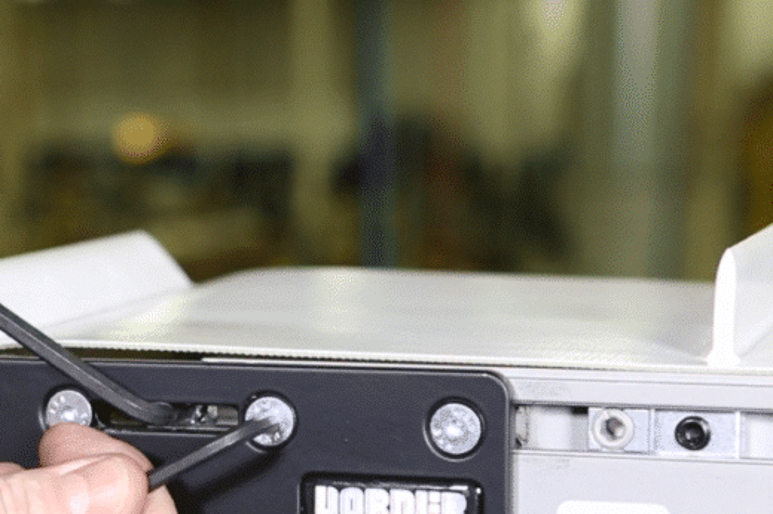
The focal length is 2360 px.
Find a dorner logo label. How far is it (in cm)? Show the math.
Pixel: (390, 508)
Opposite edges: (301, 504), (479, 513)
Size in pixels = √((479 − 301)² + (513 − 504)²) = 178 px
Real size ≈ 4.8 cm
Distance from the camera = focal length × real size / size in pixels = 2360 × 4.8 / 178 = 63.6 cm
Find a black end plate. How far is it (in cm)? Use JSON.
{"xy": [292, 485], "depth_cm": 63.5}
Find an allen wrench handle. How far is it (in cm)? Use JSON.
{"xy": [33, 334], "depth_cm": 63.0}
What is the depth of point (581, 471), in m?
0.632
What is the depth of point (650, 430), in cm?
62.3
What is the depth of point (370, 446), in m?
0.624
